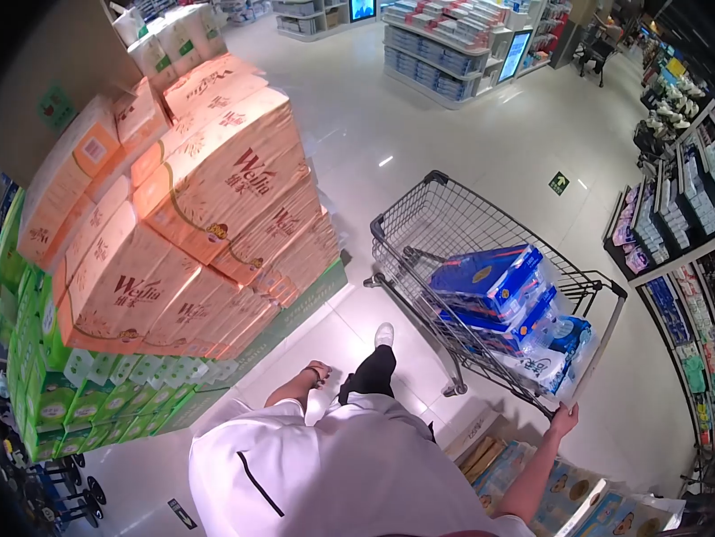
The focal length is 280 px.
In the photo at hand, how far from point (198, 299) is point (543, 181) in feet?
7.98

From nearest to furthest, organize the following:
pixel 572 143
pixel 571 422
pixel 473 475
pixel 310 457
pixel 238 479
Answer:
pixel 238 479 < pixel 310 457 < pixel 571 422 < pixel 473 475 < pixel 572 143

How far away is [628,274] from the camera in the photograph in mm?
1434

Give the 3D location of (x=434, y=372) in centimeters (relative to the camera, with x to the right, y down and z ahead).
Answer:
(41.9, 57.0, 140.1)

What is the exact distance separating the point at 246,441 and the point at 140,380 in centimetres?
74.8

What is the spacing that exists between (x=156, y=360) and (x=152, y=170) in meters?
0.58

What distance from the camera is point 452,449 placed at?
3.959 ft

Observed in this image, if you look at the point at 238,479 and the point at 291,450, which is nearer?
the point at 238,479

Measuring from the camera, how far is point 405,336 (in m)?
1.45

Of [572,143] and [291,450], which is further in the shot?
[572,143]

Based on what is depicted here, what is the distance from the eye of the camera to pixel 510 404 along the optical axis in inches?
52.53

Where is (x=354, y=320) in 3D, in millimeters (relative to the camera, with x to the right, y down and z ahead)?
(-18, 295, 1551)

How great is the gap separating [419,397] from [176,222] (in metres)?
1.42

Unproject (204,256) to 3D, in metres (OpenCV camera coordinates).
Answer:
(-0.345, -0.030, 0.549)

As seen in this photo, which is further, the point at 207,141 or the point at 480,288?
the point at 480,288

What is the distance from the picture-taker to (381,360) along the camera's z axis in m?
1.36

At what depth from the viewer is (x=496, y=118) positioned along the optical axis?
6.590ft

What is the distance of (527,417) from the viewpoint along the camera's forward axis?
1318 mm

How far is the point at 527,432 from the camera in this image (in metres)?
1.20

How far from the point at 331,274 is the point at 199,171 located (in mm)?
979

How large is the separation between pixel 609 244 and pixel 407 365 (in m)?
1.89

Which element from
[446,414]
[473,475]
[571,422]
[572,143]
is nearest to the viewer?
[571,422]

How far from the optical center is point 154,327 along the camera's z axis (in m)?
0.54
